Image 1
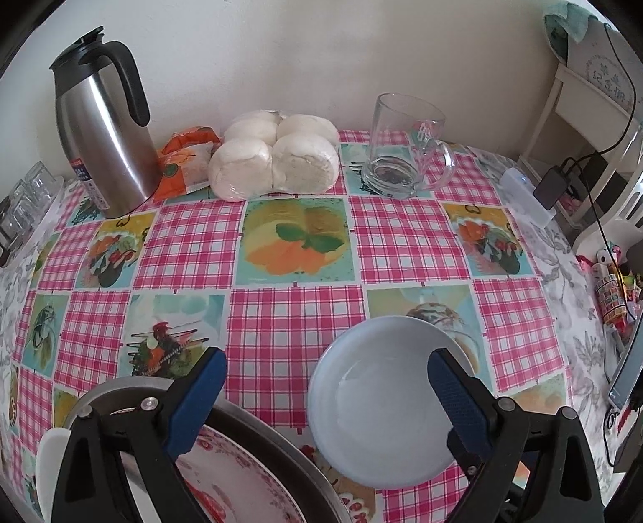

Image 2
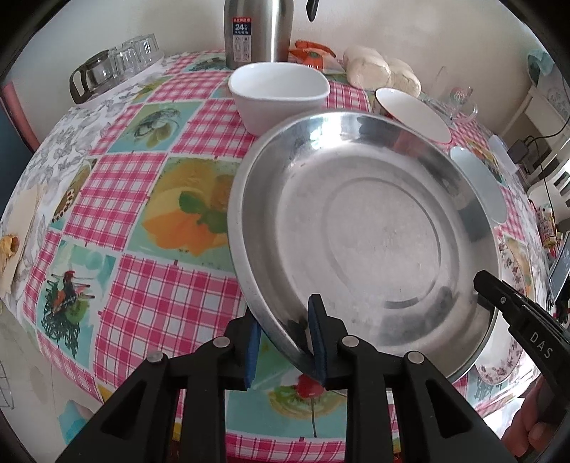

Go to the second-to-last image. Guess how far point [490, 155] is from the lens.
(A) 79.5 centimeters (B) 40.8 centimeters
(B) 40.8 centimeters
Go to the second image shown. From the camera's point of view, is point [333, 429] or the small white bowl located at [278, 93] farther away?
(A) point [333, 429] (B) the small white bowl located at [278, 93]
(B) the small white bowl located at [278, 93]
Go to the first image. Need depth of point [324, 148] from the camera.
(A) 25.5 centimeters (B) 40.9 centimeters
(A) 25.5 centimeters
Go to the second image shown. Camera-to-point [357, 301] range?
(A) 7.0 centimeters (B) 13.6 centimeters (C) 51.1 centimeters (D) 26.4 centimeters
(B) 13.6 centimeters
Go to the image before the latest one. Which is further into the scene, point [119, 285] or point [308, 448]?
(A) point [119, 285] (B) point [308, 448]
(A) point [119, 285]
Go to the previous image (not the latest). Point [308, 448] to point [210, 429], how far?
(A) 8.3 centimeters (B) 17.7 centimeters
(A) 8.3 centimeters
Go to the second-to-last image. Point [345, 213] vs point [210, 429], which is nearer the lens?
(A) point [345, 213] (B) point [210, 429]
(B) point [210, 429]
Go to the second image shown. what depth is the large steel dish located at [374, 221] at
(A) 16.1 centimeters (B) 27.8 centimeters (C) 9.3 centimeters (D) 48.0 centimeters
(A) 16.1 centimeters
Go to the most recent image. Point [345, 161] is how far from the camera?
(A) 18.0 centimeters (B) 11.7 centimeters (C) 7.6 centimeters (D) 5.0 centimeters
(A) 18.0 centimeters
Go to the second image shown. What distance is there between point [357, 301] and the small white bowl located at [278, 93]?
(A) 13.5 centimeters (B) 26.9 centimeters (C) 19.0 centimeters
(B) 26.9 centimeters
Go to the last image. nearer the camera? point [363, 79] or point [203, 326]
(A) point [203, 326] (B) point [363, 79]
(A) point [203, 326]
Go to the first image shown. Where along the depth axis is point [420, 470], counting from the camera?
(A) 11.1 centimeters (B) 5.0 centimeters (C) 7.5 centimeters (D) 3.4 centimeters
(A) 11.1 centimeters
